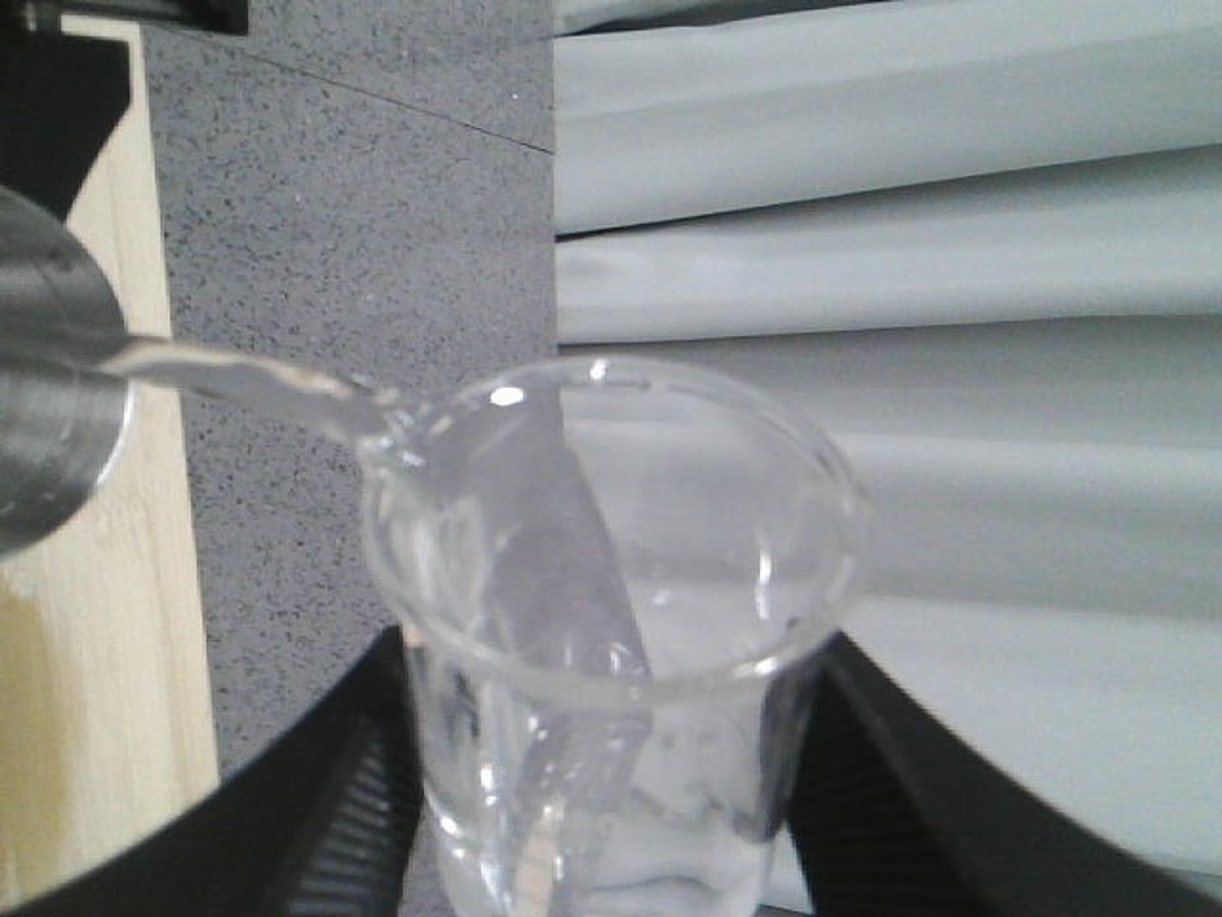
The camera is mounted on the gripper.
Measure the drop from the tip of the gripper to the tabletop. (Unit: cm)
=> 23.0
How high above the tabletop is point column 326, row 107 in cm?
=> 0.0
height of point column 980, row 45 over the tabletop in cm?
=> 24.9
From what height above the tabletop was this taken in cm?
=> 27.3
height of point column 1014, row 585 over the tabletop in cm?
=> 27.6
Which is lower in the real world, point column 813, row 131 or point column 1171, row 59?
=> point column 813, row 131
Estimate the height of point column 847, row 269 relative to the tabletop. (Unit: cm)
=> 18.2
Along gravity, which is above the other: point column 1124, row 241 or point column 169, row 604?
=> point column 1124, row 241
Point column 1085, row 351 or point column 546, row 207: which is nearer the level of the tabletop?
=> point column 546, row 207
